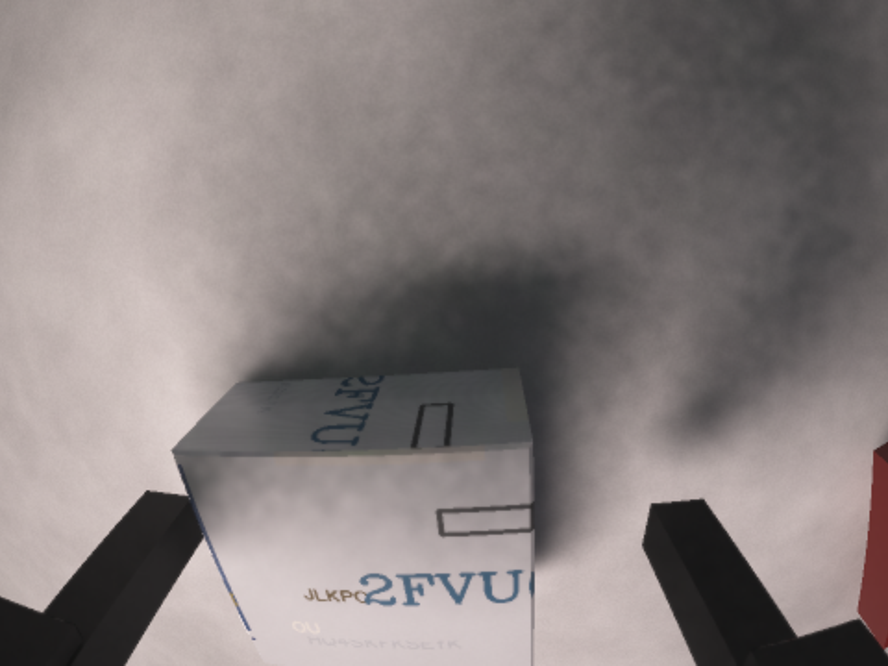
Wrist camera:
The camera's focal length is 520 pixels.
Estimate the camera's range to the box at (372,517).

about 3.8 inches

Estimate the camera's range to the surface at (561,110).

about 4.2 inches

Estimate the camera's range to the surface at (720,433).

about 5.1 inches

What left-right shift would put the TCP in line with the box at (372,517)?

left 0.3 inches

